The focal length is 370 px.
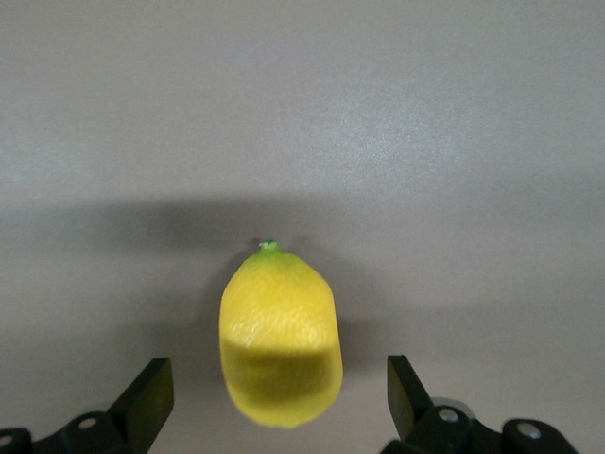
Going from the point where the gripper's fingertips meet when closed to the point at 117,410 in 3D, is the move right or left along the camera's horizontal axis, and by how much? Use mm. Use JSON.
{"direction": "left", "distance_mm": 48}

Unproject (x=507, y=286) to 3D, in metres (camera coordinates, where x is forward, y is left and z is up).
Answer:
(0.208, -0.116, -0.033)

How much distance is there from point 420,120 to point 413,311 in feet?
0.35

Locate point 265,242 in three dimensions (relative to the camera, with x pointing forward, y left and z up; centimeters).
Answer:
(20.2, 2.2, -0.8)

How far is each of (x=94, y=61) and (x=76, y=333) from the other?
150 mm

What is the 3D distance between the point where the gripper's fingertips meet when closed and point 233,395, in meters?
0.03

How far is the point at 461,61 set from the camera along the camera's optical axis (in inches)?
7.51

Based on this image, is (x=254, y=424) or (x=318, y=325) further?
(x=254, y=424)

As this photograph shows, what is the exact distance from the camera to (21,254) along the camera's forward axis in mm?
202

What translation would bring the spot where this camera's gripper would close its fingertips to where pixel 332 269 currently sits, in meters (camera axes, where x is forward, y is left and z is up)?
(0.041, -0.026, 0.037)

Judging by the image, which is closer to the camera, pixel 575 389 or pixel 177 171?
pixel 177 171

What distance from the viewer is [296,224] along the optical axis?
201 millimetres

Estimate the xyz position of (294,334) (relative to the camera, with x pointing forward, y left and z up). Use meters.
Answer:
(0.154, 0.004, -0.045)

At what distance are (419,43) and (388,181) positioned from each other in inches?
2.87

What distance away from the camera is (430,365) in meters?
0.21

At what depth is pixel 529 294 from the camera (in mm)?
209

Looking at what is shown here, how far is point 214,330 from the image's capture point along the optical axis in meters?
0.21

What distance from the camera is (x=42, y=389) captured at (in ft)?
0.70

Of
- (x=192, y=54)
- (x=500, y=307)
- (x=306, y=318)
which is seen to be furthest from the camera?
(x=500, y=307)

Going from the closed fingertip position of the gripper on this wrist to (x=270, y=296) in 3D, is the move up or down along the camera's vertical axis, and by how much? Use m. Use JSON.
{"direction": "up", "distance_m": 0.030}

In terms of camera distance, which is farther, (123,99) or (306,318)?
(123,99)

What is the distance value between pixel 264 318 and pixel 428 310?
0.10 meters

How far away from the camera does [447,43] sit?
0.621 ft

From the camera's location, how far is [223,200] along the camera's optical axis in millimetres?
199

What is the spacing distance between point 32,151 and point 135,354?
0.12 m

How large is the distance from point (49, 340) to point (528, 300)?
0.28m

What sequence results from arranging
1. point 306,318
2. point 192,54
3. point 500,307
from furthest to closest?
point 500,307, point 192,54, point 306,318
